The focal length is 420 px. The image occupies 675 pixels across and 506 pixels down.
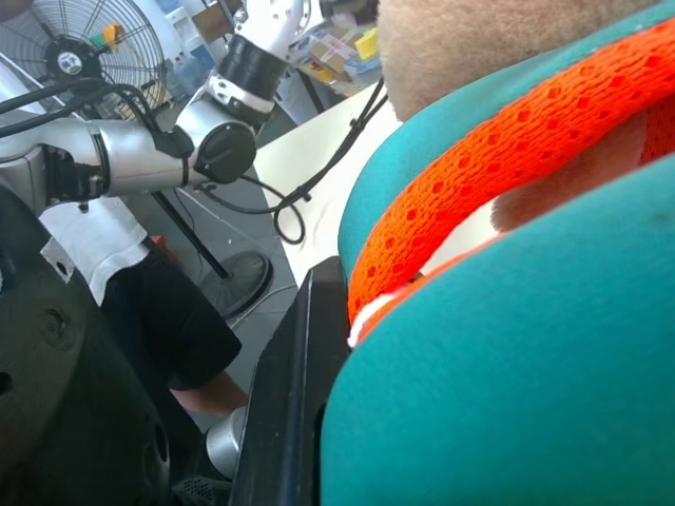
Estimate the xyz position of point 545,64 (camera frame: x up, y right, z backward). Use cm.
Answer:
(2.9, 3.3, -6.4)

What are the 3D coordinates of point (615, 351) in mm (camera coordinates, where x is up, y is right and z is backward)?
(-12, 35, -51)

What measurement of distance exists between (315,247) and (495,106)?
412 mm

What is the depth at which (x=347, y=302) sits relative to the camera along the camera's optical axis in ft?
0.23

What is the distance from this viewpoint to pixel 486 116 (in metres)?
0.06

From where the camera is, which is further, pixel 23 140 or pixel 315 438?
pixel 23 140

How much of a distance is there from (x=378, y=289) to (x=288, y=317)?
0.056 feet

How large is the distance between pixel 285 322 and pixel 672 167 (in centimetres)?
6.0

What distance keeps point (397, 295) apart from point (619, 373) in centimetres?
3.0

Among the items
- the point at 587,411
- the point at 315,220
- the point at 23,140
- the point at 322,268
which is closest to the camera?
the point at 587,411

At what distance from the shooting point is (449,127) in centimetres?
6.6

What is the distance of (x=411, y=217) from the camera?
0.206ft

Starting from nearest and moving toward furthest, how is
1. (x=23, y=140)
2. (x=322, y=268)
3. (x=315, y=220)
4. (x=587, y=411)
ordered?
(x=587, y=411) → (x=322, y=268) → (x=23, y=140) → (x=315, y=220)

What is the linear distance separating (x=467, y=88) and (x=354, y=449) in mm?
62

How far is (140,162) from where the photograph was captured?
0.36 metres

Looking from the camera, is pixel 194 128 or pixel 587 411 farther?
pixel 194 128

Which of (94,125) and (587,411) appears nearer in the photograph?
(587,411)

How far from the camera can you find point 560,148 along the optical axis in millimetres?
61

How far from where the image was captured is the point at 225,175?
417 mm

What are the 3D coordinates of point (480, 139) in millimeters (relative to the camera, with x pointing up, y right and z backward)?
(17, 22, -61)

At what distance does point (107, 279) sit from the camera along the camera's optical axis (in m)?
0.70

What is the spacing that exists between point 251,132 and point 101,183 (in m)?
0.15

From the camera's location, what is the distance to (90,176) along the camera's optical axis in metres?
0.33
